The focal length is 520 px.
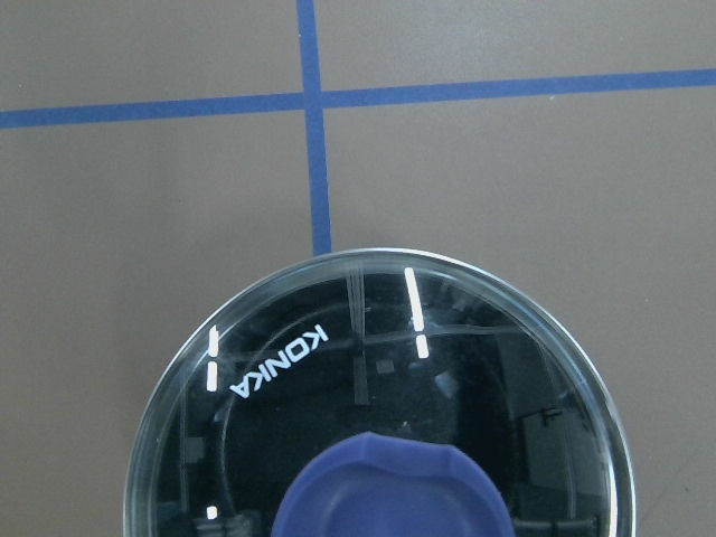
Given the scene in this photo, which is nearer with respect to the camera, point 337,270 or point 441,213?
point 337,270

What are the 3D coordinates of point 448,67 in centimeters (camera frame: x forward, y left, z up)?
(29.5, -5.1, 11.5)

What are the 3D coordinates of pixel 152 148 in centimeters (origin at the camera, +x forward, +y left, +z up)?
(28.6, 11.3, 6.7)

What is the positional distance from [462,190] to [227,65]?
0.15 meters

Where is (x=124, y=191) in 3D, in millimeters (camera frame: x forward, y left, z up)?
(283, 127, 43)

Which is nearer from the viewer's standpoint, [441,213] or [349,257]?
[349,257]

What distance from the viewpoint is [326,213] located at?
28.4cm

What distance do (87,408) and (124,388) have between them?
21mm

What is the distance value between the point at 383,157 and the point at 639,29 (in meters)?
0.17

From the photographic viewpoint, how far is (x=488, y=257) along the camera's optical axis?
0.28 m

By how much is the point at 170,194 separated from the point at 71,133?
0.215 feet

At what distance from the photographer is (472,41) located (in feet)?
0.97

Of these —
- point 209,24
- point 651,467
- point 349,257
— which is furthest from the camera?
point 209,24

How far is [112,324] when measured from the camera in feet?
0.90

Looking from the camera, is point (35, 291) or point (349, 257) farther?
point (35, 291)

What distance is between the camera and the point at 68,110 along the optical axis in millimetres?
287

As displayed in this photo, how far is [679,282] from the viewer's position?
28.4cm

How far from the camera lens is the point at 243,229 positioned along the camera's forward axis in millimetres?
282

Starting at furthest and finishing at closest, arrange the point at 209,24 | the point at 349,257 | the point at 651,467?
1. the point at 209,24
2. the point at 651,467
3. the point at 349,257

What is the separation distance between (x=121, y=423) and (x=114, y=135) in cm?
15.5

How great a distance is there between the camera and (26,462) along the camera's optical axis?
266mm

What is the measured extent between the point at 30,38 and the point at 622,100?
33.7 cm

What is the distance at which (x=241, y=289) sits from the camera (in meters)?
0.28
